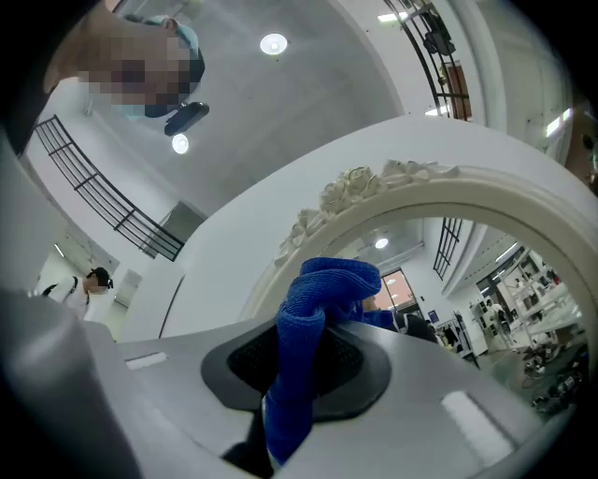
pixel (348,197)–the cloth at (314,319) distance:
18 centimetres
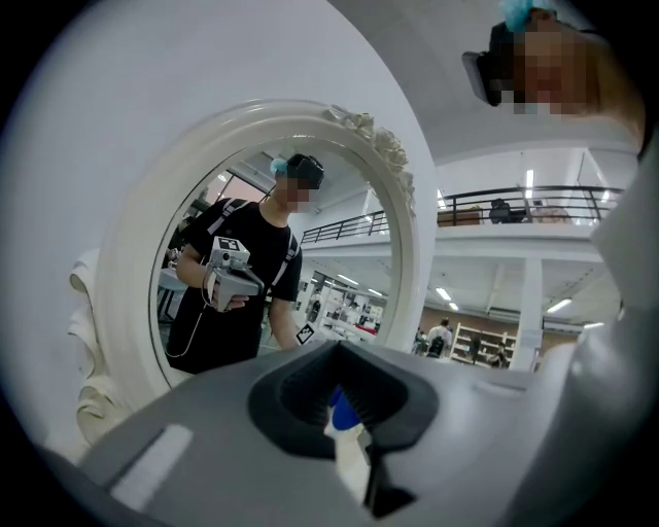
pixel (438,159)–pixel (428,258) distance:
390 centimetres
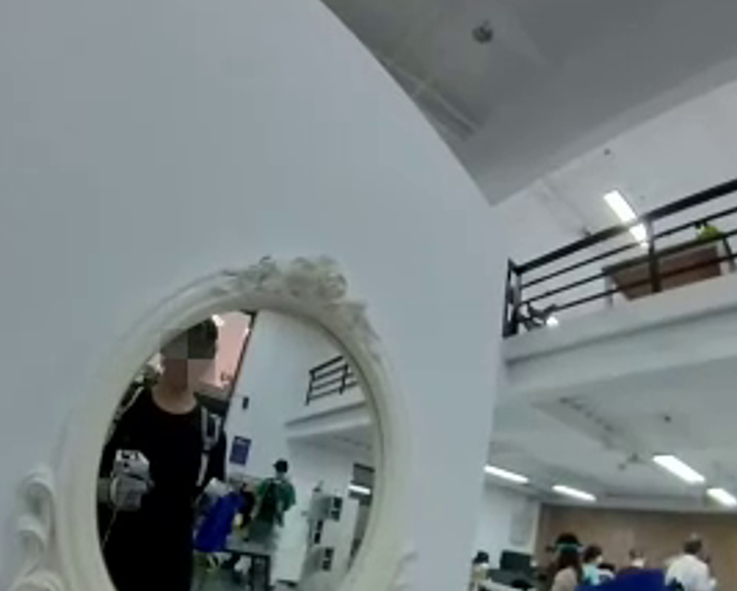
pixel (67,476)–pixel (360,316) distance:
50 centimetres
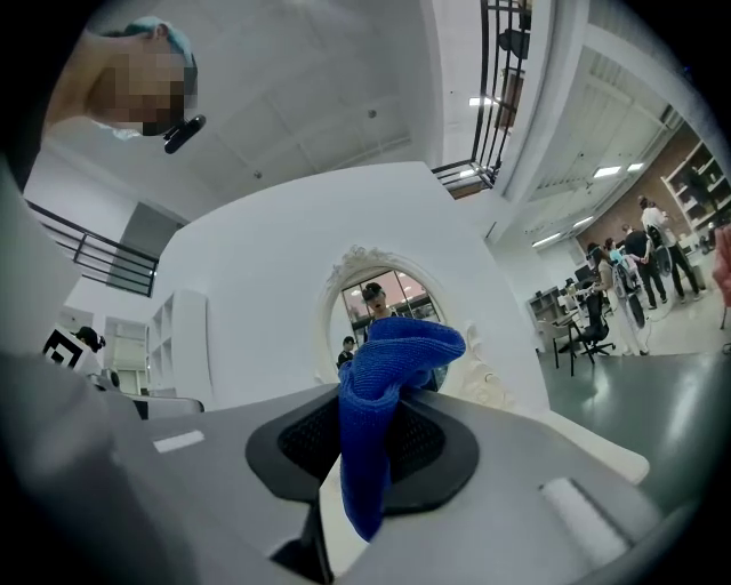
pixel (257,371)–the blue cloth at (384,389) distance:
94 centimetres
